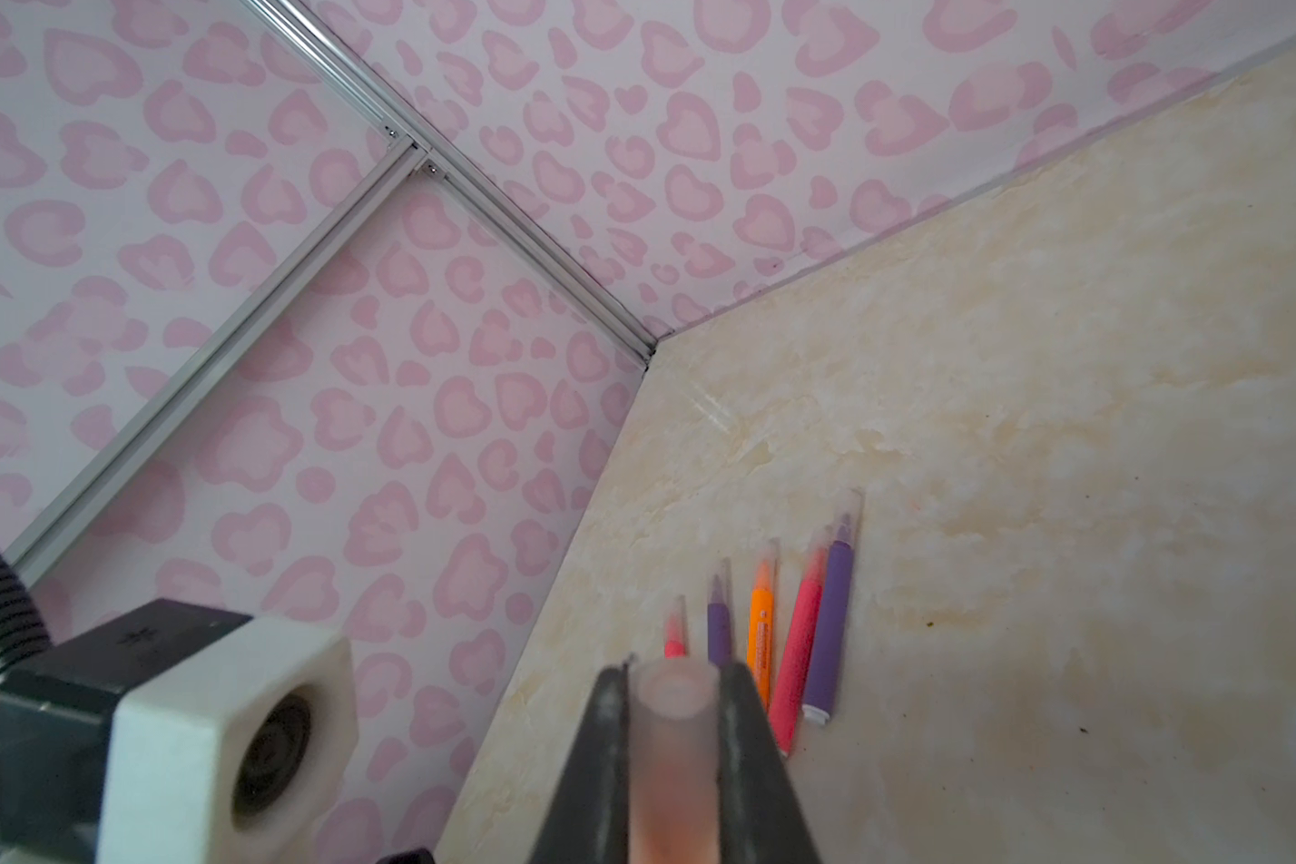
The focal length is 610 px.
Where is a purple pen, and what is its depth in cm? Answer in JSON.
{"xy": [839, 574], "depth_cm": 38.5}
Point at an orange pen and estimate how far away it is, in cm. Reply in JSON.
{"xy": [760, 642], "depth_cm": 39.9}
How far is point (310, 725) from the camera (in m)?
0.12
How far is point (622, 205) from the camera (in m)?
0.75
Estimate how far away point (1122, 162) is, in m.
0.43
